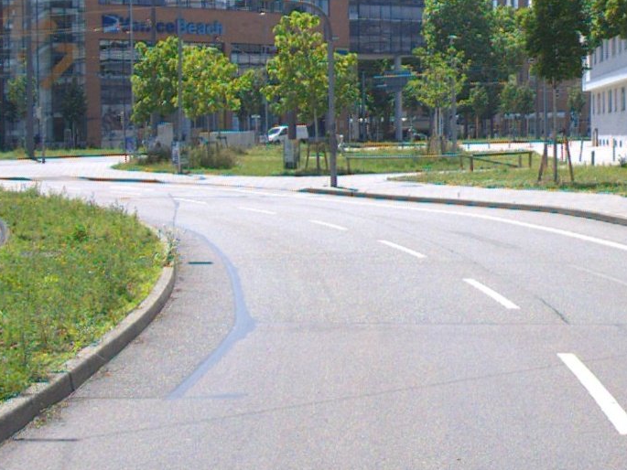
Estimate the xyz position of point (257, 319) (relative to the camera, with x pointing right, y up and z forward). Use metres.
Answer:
(-0.47, -0.68, 12.78)

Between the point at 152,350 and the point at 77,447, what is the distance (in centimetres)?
347

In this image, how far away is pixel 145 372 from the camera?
32.1ft

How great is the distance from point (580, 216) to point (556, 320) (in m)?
16.4

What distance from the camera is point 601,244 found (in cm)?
2221

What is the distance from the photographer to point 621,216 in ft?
89.0

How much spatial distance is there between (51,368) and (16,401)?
0.94m

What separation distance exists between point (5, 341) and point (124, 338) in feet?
3.68

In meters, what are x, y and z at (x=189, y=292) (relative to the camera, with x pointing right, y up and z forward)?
(-1.22, -0.54, 15.09)

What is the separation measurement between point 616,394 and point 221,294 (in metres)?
6.51

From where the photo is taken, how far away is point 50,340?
1012 centimetres

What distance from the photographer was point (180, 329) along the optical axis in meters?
12.0

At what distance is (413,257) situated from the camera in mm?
19641

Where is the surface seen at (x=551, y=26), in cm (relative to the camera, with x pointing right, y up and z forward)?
(636, 533, 3897)

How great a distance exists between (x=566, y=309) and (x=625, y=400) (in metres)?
4.73

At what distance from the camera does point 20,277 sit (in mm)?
14044

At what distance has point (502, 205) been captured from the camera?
33083 mm

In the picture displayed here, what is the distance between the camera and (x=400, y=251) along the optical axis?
66.9 feet
